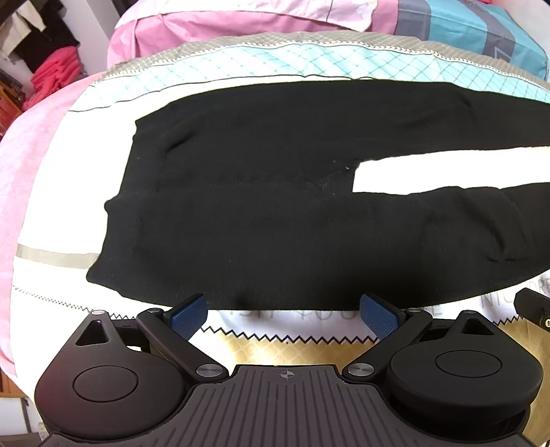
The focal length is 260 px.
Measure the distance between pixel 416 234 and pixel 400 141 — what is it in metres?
0.13

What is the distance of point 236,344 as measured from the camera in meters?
0.21

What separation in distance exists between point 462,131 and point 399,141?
115mm

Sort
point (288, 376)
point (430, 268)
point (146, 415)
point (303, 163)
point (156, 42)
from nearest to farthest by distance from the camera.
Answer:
point (146, 415)
point (288, 376)
point (430, 268)
point (303, 163)
point (156, 42)

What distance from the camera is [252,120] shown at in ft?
0.99

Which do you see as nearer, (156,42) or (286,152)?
(286,152)

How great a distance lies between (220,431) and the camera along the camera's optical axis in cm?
4.0

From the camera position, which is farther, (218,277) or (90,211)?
(90,211)

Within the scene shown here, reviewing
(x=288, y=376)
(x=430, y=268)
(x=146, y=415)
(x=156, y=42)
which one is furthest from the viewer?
(x=156, y=42)

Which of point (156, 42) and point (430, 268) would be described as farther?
point (156, 42)

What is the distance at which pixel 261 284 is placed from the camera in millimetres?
223

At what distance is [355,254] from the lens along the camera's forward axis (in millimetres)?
223

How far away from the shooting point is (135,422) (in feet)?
0.12

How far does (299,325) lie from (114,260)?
0.22 m

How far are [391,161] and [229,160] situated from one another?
190 millimetres

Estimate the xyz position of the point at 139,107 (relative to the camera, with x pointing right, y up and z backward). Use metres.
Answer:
(-0.242, 0.209, -0.338)

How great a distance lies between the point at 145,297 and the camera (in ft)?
0.75

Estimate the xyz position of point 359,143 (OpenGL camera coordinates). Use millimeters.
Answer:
(91, 108, -286)

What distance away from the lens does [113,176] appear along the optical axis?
1.001 ft

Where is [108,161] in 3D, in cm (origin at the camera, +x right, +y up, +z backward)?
(-27.2, 11.1, -31.6)

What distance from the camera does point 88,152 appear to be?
1.050 feet

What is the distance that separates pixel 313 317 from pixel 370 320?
0.302ft

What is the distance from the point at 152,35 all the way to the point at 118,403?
1082 millimetres
